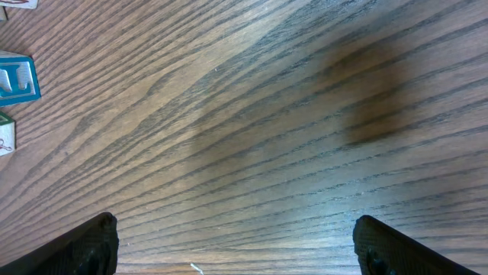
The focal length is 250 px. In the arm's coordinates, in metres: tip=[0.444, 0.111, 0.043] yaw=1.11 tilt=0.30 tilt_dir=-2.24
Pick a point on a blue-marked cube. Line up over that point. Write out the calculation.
Blue-marked cube: at (19, 85)
Where the gripper would land: (267, 168)
Error right in the image: about -0.166 m
Error up in the image: about 0.040 m
Image right, in the arm's axes = (cos(yaw), sin(yaw)) = (cos(1.11), sin(1.11)) = (0.445, 0.896)
Image up, in the arm's axes = (-sin(yaw), cos(yaw)) = (-0.896, 0.445)
Move = error right * image right + error up * image up = -0.166 * (0.445, 0.896) + 0.040 * (-0.896, 0.445) = (-0.110, -0.131) m
Goal = tip + move = (0.444, 0.111) + (-0.110, -0.131) = (0.334, -0.020) m
Distance to move = sqrt((-0.110)^2 + (-0.131)^2) = 0.171 m
Lined up before the move (within 0.02 m)? 0.171 >= 0.02, so no
